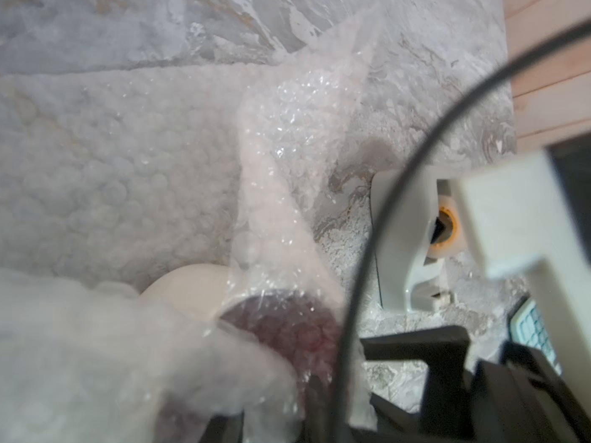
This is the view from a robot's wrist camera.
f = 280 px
1. How far off is the bubble wrap at (72, 174) from the hand's fingertips in mm?
Something like 129 millimetres.
